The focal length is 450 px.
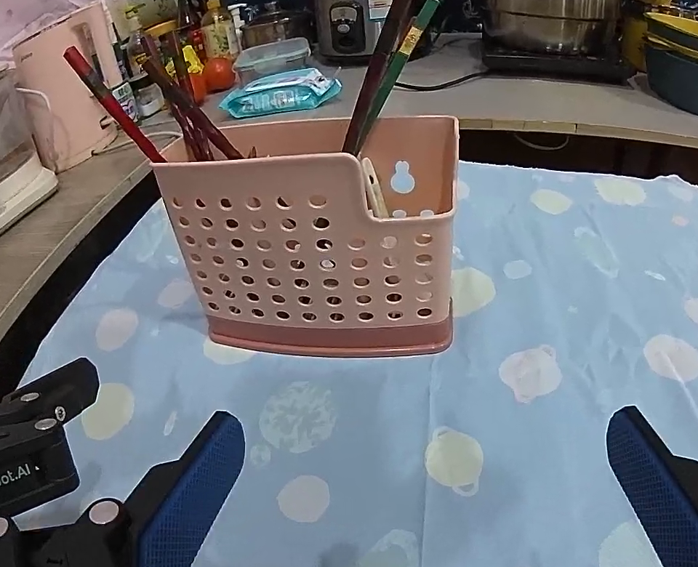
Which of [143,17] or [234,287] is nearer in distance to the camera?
[234,287]

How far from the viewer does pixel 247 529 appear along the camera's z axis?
224 mm

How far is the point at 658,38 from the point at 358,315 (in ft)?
2.214

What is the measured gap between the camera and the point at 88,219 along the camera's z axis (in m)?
0.466

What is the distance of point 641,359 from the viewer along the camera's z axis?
26.0cm

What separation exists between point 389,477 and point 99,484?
0.199 metres

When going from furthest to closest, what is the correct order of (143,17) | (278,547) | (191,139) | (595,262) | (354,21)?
(143,17), (354,21), (595,262), (191,139), (278,547)

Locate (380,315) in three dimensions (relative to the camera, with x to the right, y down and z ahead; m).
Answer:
(0.020, 0.020, 0.289)

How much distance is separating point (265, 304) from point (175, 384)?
0.311ft

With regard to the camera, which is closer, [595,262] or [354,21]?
[595,262]

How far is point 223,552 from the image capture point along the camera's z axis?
0.704 ft

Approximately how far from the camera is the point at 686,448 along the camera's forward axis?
0.664 ft

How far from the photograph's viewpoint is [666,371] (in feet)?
0.811

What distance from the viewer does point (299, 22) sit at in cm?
96.5

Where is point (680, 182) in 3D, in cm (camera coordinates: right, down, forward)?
(41.1, -13.3, 44.6)

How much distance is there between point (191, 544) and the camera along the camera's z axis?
78 millimetres

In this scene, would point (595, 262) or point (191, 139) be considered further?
point (595, 262)

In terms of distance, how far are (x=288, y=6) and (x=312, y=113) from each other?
0.674 metres

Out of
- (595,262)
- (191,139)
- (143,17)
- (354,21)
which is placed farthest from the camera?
(143,17)

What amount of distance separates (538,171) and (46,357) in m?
0.550

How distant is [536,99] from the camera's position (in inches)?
23.35

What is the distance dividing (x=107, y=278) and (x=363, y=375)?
30.1 centimetres

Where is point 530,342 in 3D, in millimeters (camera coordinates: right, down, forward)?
(124, 41, 291)
